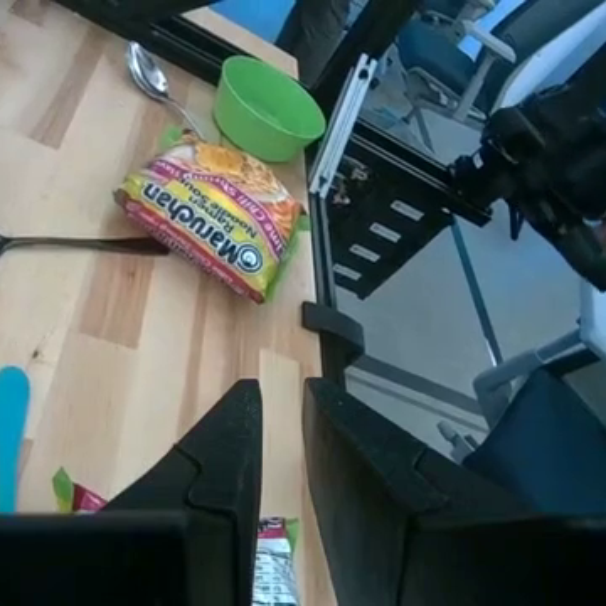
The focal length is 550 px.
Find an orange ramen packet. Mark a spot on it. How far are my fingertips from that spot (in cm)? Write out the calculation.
Where the fingertips would meet: pixel (289, 404), depth: about 11.0 cm
Orange ramen packet: pixel (207, 199), depth: about 39.0 cm
Forward = object depth - fingertip depth = 39.0 - 11.0 = 28.0 cm
Right of the fingertips: about -3.2 cm
Down from the fingertips: about -9.7 cm
Total distance = sqrt(forward^2 + right^2 + down^2) = sqrt(28.0^2 + (-3.2)^2 + (-9.7)^2) = 29.8 cm
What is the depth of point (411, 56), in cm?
245.1
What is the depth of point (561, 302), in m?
2.961
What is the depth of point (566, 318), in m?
2.866
